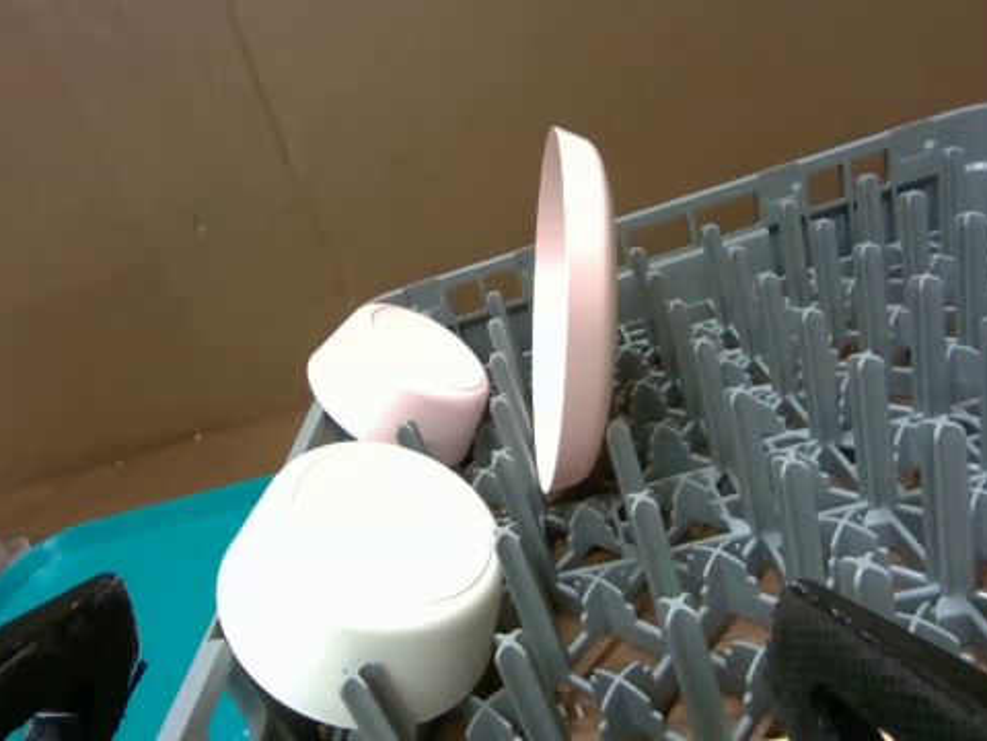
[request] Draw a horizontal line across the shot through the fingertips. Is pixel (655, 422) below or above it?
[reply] above
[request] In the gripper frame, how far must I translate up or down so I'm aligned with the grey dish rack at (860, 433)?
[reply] down 3.0 in
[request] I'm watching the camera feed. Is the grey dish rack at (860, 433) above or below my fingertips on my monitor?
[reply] above
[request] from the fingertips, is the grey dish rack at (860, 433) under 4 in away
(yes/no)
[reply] no
